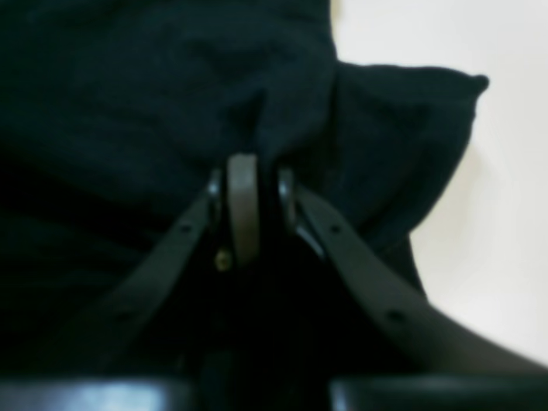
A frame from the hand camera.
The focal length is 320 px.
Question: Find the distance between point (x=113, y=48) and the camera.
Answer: Roughly 14.8 cm from the viewpoint.

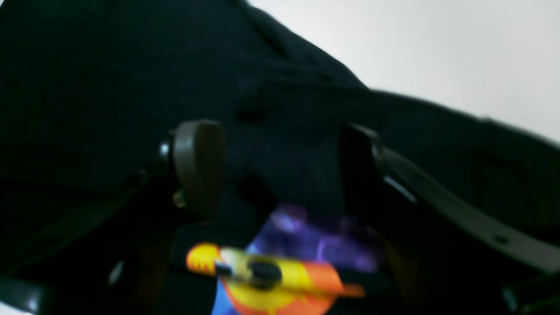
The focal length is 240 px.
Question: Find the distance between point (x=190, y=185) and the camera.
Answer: Roughly 8.0 cm from the viewpoint.

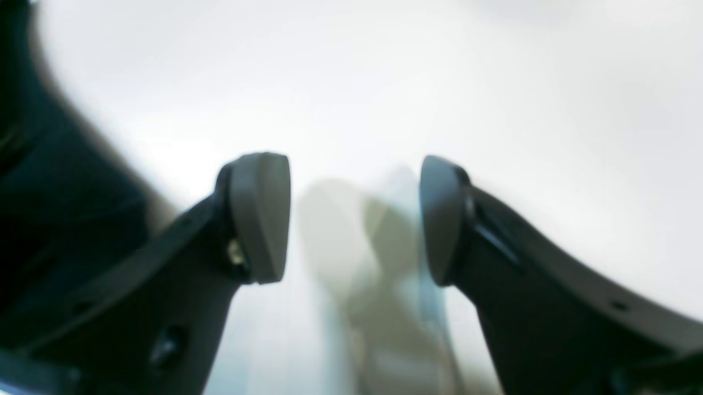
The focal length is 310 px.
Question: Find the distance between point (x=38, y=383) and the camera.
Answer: Roughly 3.9 cm from the viewpoint.

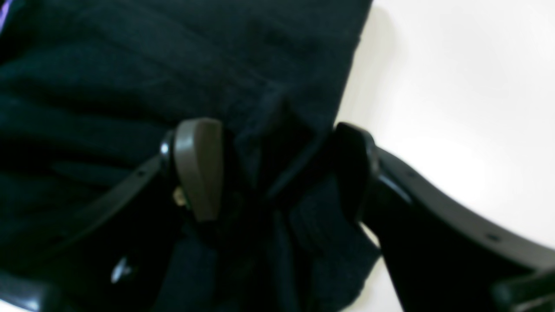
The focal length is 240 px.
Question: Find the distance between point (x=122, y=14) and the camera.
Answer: Roughly 12.4 cm from the viewpoint.

